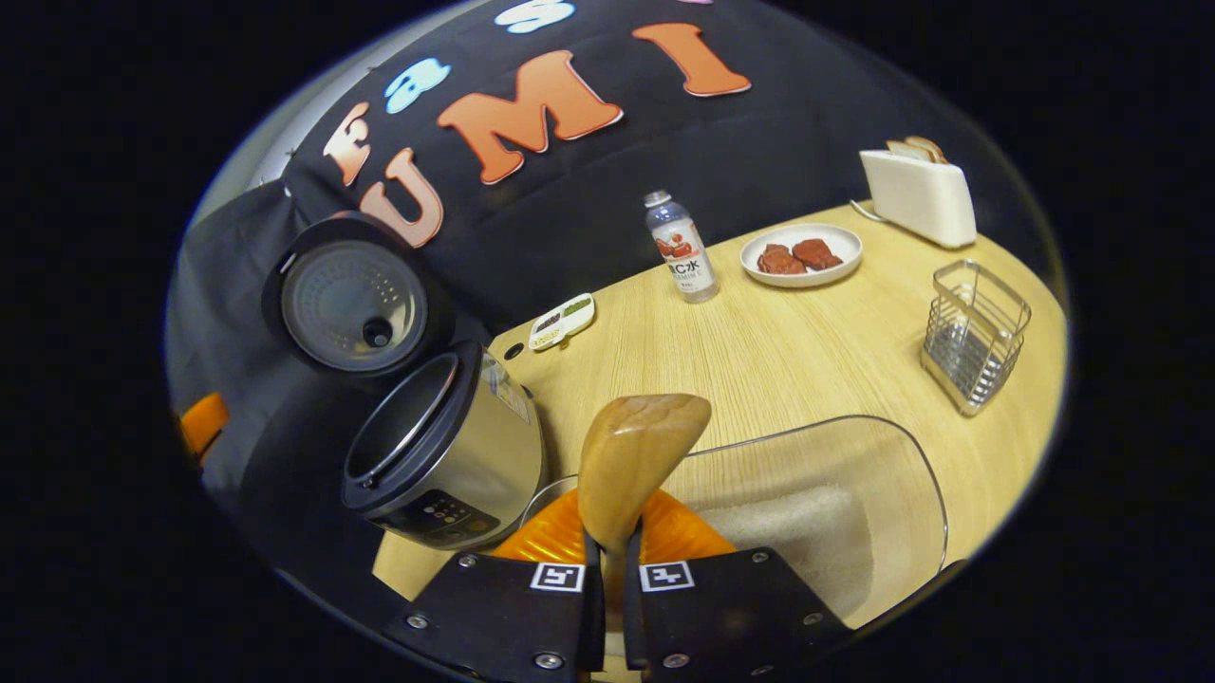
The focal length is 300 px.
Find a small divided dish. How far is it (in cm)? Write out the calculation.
Position in the image: (563, 321)
Endpoints: (528, 342), (595, 303)
Size in pixels = √((595 - 528)² + (342 - 303)²) = 78 px
True size ≈ 16.6 cm
Depth = focal length · true size / size in pixels = 300 · 16.6 / 78 = 63.8 cm
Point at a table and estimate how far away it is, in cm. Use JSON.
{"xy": [788, 351], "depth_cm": 28.8}
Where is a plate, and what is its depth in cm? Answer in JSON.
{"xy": [802, 256], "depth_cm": 38.0}
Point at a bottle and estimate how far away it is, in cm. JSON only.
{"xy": [682, 247], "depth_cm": 39.0}
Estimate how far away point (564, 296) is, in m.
0.765
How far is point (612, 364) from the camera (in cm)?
43.7
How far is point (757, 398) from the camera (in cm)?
26.4
